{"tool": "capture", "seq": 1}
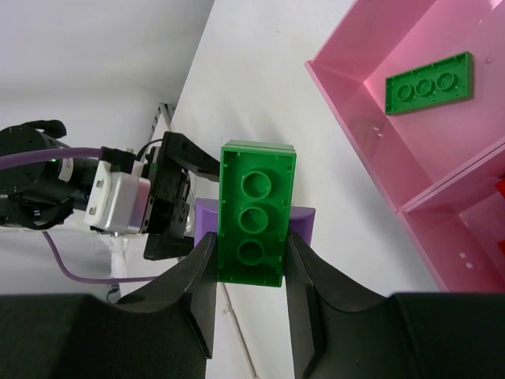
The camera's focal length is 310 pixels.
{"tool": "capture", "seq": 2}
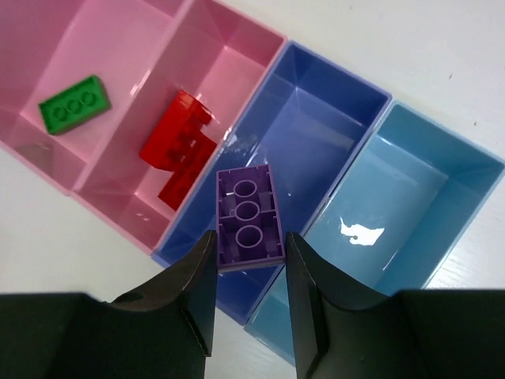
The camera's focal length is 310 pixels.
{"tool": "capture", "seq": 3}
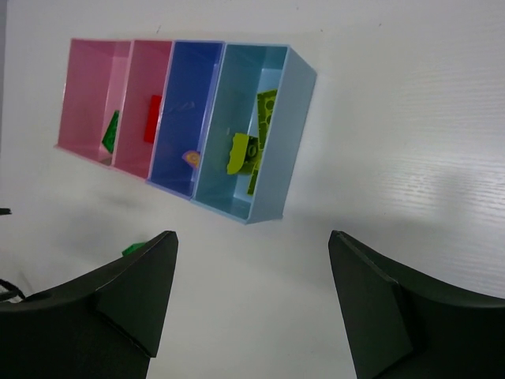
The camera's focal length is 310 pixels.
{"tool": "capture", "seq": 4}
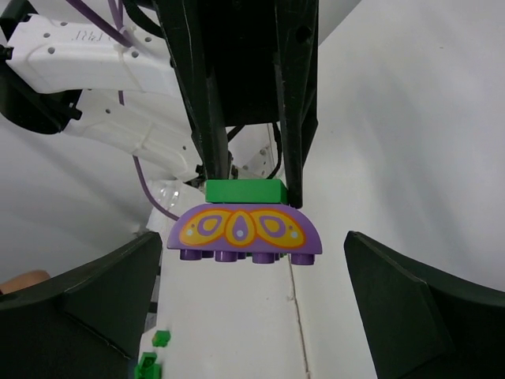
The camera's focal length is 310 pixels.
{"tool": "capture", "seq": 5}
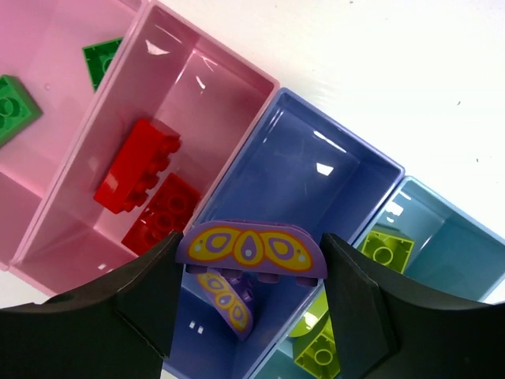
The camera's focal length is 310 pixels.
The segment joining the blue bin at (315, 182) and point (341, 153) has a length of 2.6 centimetres.
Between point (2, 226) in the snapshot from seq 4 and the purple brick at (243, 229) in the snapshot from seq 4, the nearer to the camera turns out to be the purple brick at (243, 229) in the snapshot from seq 4.
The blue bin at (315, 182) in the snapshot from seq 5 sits 22.2 centimetres from the camera.
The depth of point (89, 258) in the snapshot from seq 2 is 28.8 centimetres.
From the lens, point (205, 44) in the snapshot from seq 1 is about 60.4 centimetres away.
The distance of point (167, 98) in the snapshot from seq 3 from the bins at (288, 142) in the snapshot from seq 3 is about 15.1 centimetres.
